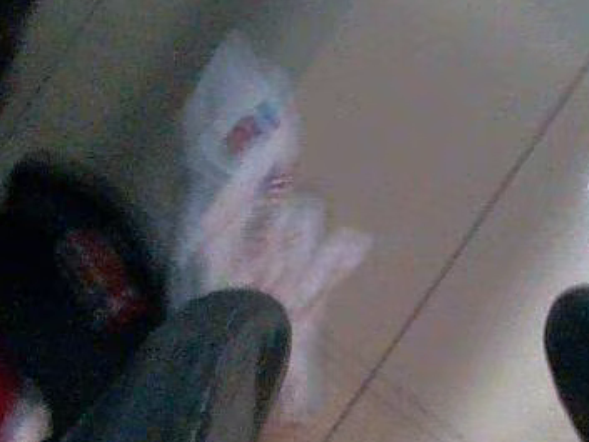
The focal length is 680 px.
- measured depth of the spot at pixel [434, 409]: 650 millimeters
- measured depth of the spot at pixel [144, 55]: 890 millimeters
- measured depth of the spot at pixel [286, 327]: 102 millimeters
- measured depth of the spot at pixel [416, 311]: 669 millimeters
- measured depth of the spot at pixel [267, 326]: 92 millimeters
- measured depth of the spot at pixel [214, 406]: 68 millimeters
